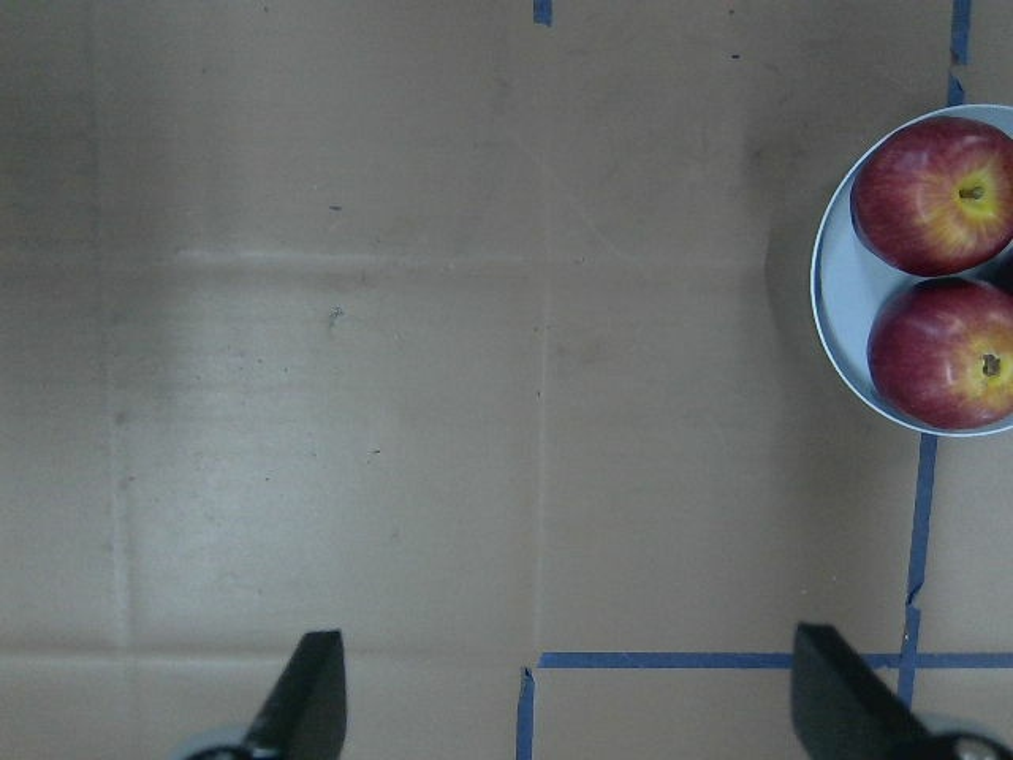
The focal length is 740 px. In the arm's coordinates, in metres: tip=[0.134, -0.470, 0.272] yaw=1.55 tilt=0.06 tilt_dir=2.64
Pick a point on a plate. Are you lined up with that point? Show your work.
Plate: at (839, 301)
Going straight down, the gripper lands at: (522, 456)
Error right in the picture ≈ 0.183 m
Error up in the picture ≈ 0.086 m
Picture right, in the arm's axes = (cos(yaw), sin(yaw)) = (cos(1.55), sin(1.55)) = (0.021, 1.000)
Picture up, in the arm's axes = (-sin(yaw), cos(yaw)) = (-1.000, 0.021)
Move = error right * picture right + error up * picture up = 0.183 * (0.021, 1.000) + 0.086 * (-1.000, 0.021) = (-0.082, 0.185) m
New position = tip + move = (0.134, -0.470) + (-0.082, 0.185) = (0.052, -0.285) m
Length of the move = sqrt((-0.082)^2 + 0.185^2) = 0.202 m
Lined up (within 0.02 m)? 0.202 >= 0.02, so no
